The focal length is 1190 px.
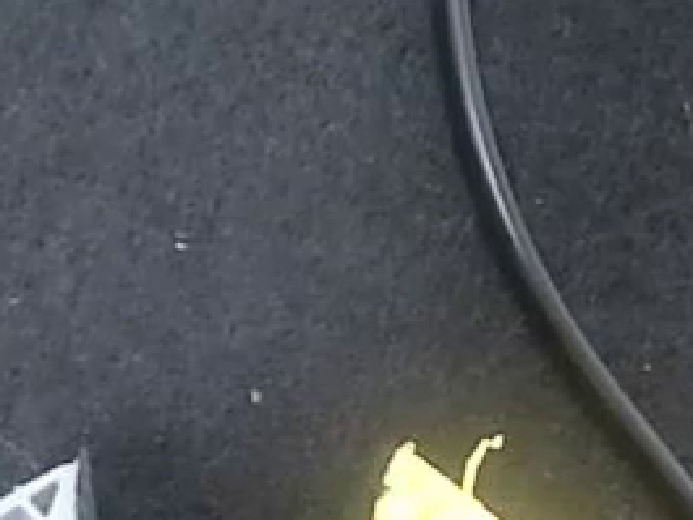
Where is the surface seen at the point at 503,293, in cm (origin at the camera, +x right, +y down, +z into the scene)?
(1.9, 0.4, 14.5)

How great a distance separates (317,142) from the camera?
0.140 meters

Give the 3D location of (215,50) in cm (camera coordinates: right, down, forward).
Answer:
(-1.5, -2.4, 13.7)

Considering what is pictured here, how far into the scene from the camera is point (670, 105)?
0.154 m

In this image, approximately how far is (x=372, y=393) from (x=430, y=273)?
0.052 feet

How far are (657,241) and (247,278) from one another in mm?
51

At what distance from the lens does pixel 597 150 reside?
15.0 cm

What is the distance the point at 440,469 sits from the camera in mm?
141

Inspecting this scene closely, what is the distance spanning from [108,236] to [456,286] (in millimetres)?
42

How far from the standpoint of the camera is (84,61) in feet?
0.436

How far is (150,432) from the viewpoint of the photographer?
132mm

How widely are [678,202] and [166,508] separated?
73 millimetres

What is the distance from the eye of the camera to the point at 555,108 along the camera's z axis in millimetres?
149

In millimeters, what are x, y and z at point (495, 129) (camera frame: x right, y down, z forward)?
(18, -16, 147)

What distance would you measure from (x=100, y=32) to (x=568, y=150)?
0.058m

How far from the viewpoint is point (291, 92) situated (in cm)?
14.0

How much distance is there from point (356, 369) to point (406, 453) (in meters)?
0.013

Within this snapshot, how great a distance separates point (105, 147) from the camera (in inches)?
5.23
